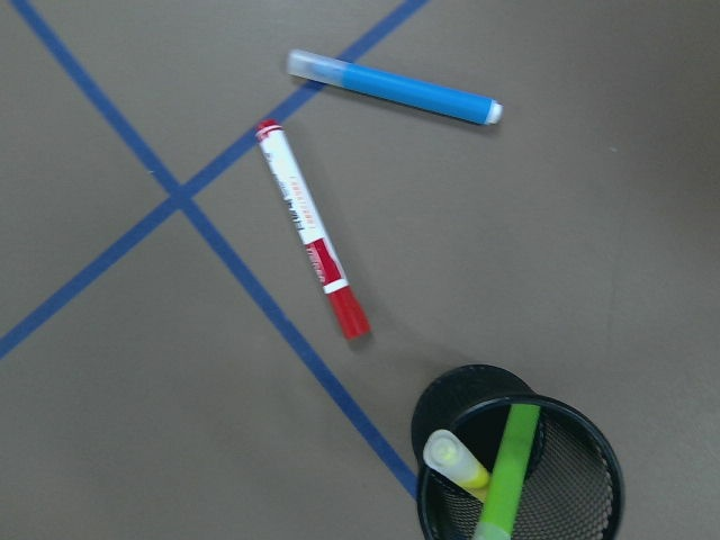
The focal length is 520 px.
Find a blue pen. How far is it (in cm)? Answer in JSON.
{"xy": [421, 95], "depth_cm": 31.5}
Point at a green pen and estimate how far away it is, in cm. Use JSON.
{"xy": [498, 514], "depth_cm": 23.9}
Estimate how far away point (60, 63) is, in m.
0.337
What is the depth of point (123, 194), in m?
0.334
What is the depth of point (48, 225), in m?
0.335
